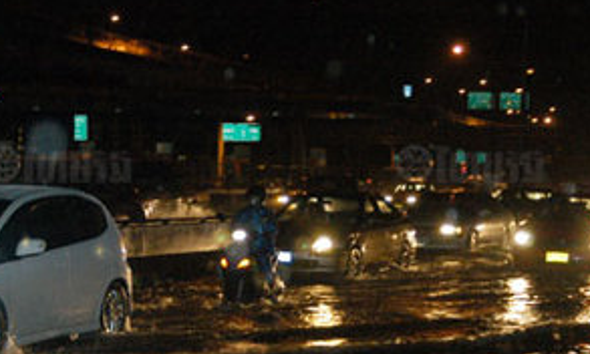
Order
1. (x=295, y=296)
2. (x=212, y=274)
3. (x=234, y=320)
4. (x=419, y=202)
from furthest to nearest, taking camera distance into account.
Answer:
(x=419, y=202), (x=212, y=274), (x=295, y=296), (x=234, y=320)

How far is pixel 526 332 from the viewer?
623 inches

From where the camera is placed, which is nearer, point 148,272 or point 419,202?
point 148,272

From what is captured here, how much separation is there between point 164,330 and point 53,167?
39.8m

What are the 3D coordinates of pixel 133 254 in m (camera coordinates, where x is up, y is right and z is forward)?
(-1.54, -3.21, 27.01)

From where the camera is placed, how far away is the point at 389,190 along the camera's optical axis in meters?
60.4

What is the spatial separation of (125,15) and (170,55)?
4966 mm

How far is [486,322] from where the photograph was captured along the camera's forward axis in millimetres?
16831

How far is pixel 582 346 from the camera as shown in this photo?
1459 cm

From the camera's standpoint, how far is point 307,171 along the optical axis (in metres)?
69.3

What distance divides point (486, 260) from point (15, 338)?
720 inches

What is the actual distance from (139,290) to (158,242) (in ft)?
23.7

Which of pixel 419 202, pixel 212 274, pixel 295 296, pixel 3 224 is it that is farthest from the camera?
pixel 419 202

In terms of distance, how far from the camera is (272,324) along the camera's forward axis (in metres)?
16.3

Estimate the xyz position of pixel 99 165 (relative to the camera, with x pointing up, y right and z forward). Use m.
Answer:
(0.50, -8.80, 61.10)

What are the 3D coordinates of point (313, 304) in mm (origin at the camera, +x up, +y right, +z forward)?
(-1776, 251, 18886)

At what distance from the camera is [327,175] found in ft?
208

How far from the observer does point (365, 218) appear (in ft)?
77.9

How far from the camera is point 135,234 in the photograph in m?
27.0

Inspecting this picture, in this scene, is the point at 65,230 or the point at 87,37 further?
the point at 87,37

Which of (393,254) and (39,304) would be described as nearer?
(39,304)

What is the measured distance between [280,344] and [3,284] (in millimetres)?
3291

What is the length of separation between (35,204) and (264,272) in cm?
531
